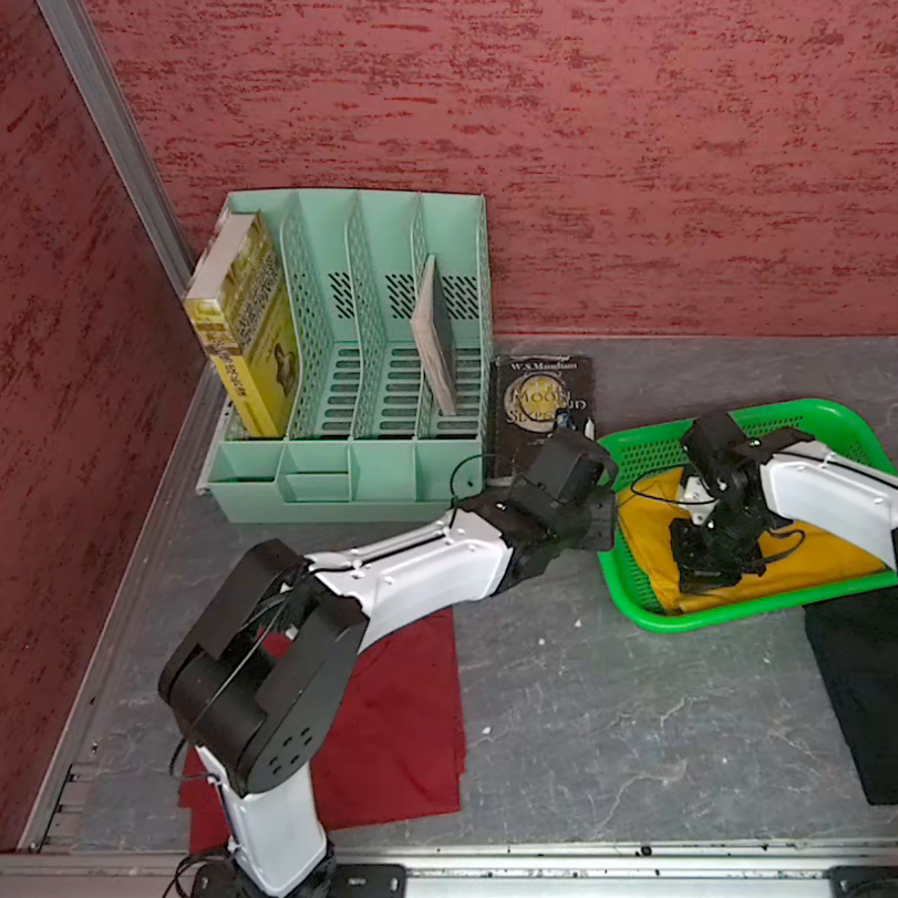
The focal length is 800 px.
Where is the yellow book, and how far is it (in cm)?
(239, 313), 94.9 cm
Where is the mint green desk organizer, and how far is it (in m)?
(368, 442), 1.004 m
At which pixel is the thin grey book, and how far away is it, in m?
(431, 320), 0.999 m
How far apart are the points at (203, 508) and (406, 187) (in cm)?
49.4
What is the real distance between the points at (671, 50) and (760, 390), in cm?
49.3
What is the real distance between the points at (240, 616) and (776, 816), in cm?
59.2
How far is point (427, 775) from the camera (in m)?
0.820
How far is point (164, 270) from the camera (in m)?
1.123
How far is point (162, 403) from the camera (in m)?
1.124
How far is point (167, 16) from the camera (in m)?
0.893
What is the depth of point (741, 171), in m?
1.038
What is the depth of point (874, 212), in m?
1.096
